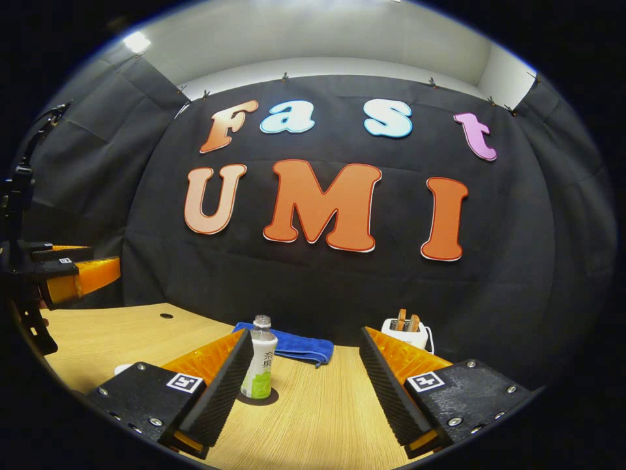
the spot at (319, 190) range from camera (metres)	0.673
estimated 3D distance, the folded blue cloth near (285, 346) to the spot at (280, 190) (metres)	0.569
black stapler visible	NO
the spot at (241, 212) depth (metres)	0.731
